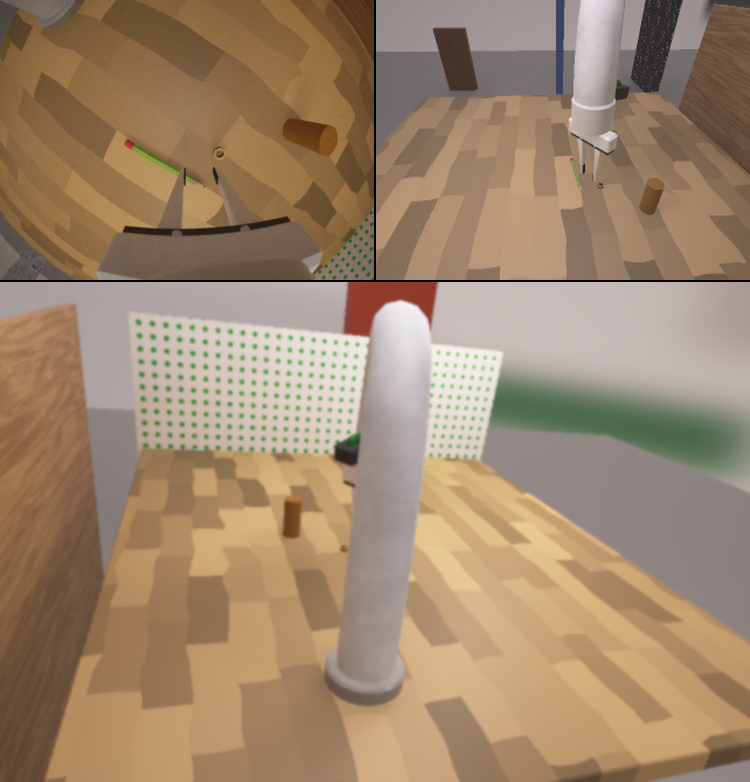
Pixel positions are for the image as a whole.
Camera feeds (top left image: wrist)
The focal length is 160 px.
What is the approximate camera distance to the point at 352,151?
0.605 ft

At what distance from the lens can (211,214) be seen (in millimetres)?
200

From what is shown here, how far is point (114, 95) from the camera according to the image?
167 millimetres

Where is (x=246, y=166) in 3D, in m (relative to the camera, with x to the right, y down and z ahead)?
(0.071, 0.033, 0.186)

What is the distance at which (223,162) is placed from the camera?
0.604 feet

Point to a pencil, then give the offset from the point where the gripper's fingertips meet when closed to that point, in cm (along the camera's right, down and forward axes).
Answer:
(161, 162), offset (-4.1, -0.7, 1.1)

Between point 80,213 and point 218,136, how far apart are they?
23.9 centimetres

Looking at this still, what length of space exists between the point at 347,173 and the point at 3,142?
2.194ft

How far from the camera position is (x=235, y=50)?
0.157 metres

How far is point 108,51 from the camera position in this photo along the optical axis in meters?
0.156

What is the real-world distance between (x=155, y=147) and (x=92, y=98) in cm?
9.8

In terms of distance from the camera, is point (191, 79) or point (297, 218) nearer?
point (191, 79)

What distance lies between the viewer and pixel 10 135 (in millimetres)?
175

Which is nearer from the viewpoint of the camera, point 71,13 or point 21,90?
point 71,13

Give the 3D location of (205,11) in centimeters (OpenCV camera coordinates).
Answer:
(2.1, -14.9, 14.6)

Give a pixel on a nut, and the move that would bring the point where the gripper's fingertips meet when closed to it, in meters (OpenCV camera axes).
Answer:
[220,156], offset (0.025, -0.013, 0.014)

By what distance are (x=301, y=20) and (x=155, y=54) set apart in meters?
0.207

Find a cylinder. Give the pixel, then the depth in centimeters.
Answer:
(312, 135), 12.3 centimeters

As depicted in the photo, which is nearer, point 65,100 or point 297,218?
point 65,100

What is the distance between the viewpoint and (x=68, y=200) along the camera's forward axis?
0.198 m
